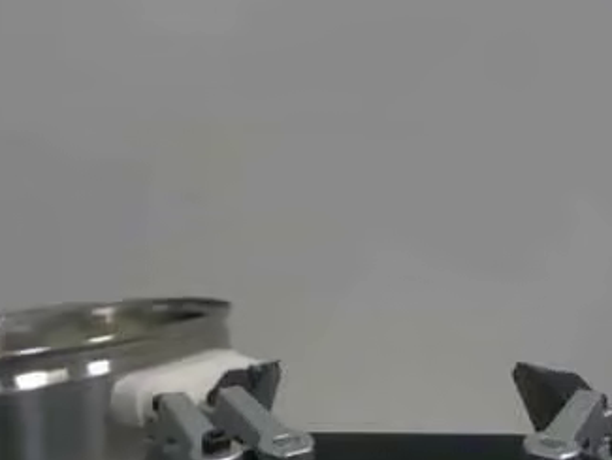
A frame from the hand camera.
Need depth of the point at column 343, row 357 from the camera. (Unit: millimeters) I'd say 654 millimeters.
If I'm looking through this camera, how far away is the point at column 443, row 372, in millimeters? I'd say 614 millimeters.
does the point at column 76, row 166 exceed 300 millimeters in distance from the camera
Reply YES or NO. YES
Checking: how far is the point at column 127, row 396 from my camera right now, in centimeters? It's 31.7 centimeters away.
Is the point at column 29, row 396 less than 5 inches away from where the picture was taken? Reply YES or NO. NO
